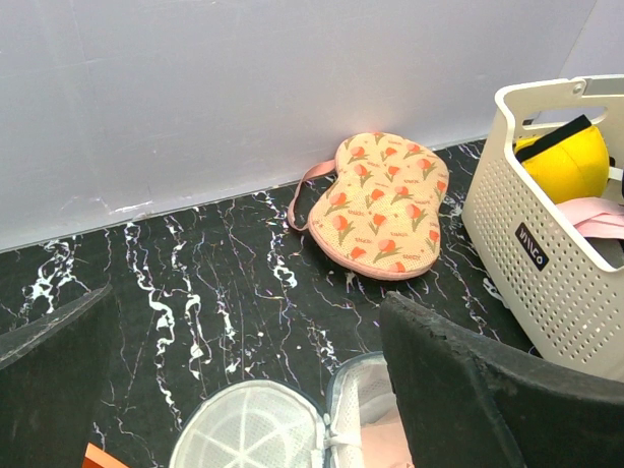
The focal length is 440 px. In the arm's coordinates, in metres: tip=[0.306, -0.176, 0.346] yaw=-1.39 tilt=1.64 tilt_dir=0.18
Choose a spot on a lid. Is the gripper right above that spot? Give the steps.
Lid: pixel (249, 445)
Where the gripper would land: below the image
Offset right in the image ≈ -0.005 m
Offset up in the image ≈ 0.060 m
Image right, in the arm's axes = (cos(yaw), sin(yaw)) = (cos(-1.39), sin(-1.39)) = (0.180, -0.984)
Image up, in the arm's axes = (-sin(yaw), cos(yaw)) = (0.984, 0.180)
Move = offset right · image right + offset up · image up = -0.005 · (0.180, -0.984) + 0.060 · (0.984, 0.180) = (0.058, 0.016) m
Goal = tip + move = (0.306, -0.176) + (0.058, 0.016) = (0.364, -0.160) m
Distance to move = √(0.058² + 0.016²) = 0.060 m
Lined up (within 0.02 m)? 0.060 ≥ 0.02, so no
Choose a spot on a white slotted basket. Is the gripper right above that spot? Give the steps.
White slotted basket: pixel (603, 315)
Where the gripper would land: below the image
Offset right in the image ≈ 0.315 m
Offset up in the image ≈ 0.140 m
Image right, in the arm's axes = (cos(yaw), sin(yaw)) = (cos(-1.39), sin(-1.39)) = (0.180, -0.984)
Image up, in the arm's axes = (-sin(yaw), cos(yaw)) = (0.984, 0.180)
Move = offset right · image right + offset up · image up = 0.315 · (0.180, -0.984) + 0.140 · (0.984, 0.180) = (0.194, -0.285) m
Goal = tip + move = (0.306, -0.176) + (0.194, -0.285) = (0.500, -0.461) m
Distance to move = √(0.194² + (-0.285)²) = 0.345 m
Lined up (within 0.02 m)? 0.345 ≥ 0.02, so no
